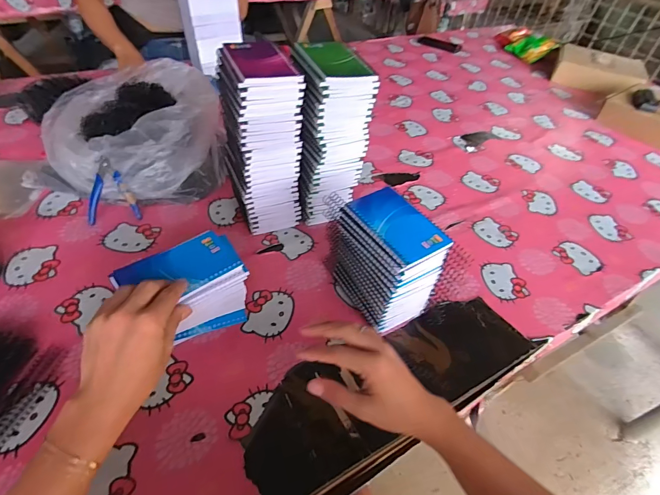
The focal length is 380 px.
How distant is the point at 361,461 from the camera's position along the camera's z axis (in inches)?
17.66

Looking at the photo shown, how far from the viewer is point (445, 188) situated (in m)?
0.844

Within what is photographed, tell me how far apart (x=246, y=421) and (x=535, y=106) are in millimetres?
1250

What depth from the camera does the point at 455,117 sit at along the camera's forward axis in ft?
3.628

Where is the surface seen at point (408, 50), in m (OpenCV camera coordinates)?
(0.304, -0.764, 1.465)

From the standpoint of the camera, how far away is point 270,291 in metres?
0.603

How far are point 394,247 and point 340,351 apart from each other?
0.151m

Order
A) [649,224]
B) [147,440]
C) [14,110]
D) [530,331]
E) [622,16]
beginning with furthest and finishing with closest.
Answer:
[622,16], [14,110], [649,224], [530,331], [147,440]

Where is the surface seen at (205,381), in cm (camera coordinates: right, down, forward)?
(-16.3, 17.6, 49.7)

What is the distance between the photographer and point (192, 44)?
41.51 inches

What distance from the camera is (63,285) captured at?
23.01 inches

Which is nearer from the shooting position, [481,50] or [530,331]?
[530,331]

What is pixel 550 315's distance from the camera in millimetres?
626

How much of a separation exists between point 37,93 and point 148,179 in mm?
544

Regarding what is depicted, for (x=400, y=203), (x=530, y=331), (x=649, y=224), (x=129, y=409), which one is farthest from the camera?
(x=649, y=224)

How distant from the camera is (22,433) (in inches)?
17.30

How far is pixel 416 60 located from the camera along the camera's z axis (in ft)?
4.577

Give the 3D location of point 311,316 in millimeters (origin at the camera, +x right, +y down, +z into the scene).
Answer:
(-29, 105, 577)

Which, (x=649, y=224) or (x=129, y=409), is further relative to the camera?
(x=649, y=224)

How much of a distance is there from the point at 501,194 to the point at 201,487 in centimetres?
78.8

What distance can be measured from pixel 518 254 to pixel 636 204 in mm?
404

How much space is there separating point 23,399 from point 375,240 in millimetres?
472

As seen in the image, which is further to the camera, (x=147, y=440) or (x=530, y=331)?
(x=530, y=331)
